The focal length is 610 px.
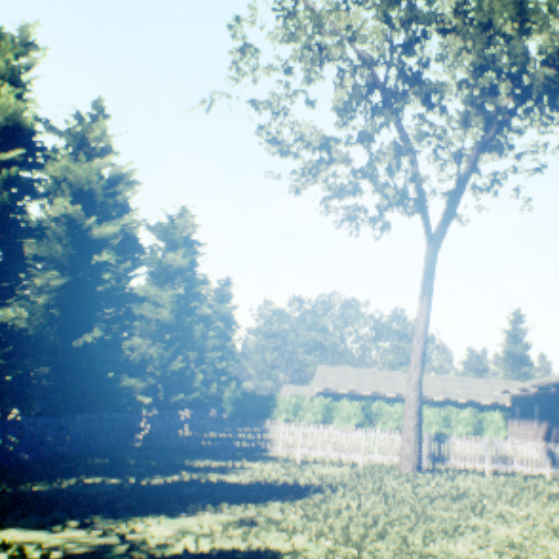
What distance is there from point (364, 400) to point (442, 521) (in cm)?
4066

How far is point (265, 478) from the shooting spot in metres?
17.2

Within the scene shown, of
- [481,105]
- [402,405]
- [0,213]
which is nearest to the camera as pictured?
[0,213]

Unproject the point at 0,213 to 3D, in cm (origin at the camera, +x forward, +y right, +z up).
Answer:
(1779, -721, 175)

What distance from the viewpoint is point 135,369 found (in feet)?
98.5

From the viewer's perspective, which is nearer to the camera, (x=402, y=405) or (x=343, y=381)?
(x=402, y=405)

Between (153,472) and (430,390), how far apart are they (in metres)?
38.6

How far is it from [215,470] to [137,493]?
5.52 metres

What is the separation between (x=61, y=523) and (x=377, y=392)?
42.8 meters

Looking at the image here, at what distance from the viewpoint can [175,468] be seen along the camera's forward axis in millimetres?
17822

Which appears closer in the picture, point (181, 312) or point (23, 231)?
point (23, 231)

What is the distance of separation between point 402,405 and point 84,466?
36228mm

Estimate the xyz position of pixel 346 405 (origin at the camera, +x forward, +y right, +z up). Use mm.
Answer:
(49034, 5737, -10259)

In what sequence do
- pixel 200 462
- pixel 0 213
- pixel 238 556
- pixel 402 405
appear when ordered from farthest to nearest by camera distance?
1. pixel 402 405
2. pixel 200 462
3. pixel 0 213
4. pixel 238 556

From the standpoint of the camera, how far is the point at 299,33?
74.3ft

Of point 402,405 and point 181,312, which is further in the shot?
point 402,405

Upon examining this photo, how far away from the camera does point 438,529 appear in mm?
11203

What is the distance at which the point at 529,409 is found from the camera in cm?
4000

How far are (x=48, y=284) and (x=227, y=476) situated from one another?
32.6ft

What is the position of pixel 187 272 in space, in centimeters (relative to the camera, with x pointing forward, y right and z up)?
(4064, -554, 41)

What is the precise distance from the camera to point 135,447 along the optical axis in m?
24.1

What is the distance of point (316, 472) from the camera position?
20.2 meters

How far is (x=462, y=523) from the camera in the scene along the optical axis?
38.4 ft
